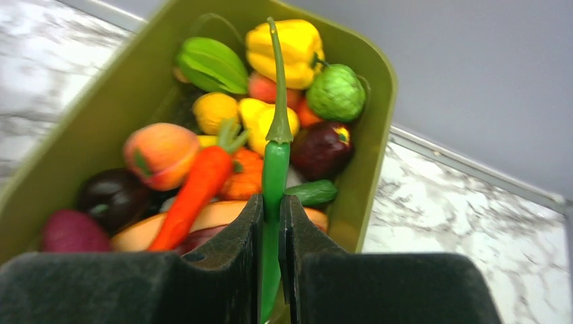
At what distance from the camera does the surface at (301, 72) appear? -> about 13.6 inches
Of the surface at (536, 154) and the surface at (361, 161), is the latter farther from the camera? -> no
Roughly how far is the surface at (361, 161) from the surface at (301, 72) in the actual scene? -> about 4.9 inches
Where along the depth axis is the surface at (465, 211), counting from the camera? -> about 19.0 inches
